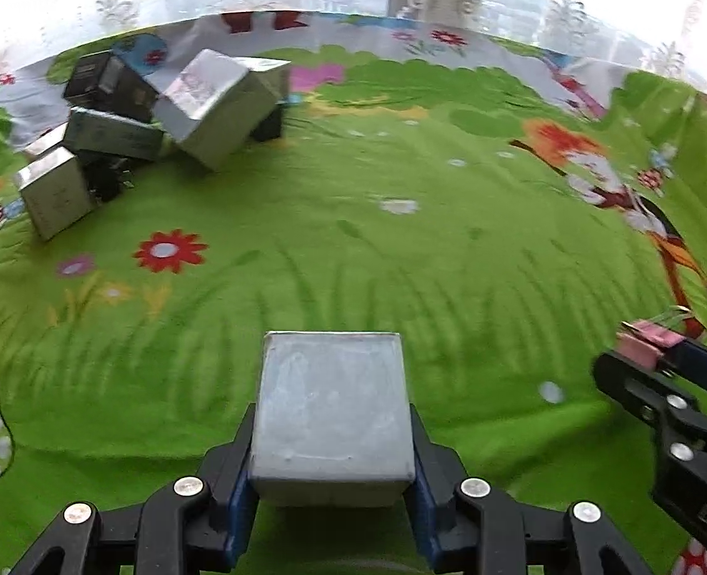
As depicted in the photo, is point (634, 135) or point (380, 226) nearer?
point (380, 226)

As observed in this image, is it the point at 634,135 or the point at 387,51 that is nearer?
the point at 634,135

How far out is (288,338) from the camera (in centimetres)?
10.5

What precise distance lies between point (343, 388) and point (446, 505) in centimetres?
4.0

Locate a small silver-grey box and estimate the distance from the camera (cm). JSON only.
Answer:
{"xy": [331, 411], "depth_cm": 9.2}

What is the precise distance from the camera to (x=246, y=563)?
95 millimetres

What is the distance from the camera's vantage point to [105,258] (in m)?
0.178

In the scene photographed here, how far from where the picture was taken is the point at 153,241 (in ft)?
0.618

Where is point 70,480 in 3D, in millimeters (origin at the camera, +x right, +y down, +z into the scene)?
(-105, 71, 102)

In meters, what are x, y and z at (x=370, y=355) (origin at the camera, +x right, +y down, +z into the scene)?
(0.005, 0.018, 0.103)

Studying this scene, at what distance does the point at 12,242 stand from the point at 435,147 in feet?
1.034

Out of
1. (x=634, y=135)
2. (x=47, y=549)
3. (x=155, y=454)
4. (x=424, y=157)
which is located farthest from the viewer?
(x=634, y=135)

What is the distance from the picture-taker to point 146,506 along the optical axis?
60mm

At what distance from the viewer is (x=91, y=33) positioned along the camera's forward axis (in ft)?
1.151

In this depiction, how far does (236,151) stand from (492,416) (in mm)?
234

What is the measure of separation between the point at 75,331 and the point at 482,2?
591 millimetres

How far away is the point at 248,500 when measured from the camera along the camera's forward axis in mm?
77

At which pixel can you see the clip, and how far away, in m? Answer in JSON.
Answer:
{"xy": [649, 340], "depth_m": 0.134}

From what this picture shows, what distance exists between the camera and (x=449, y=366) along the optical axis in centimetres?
14.8
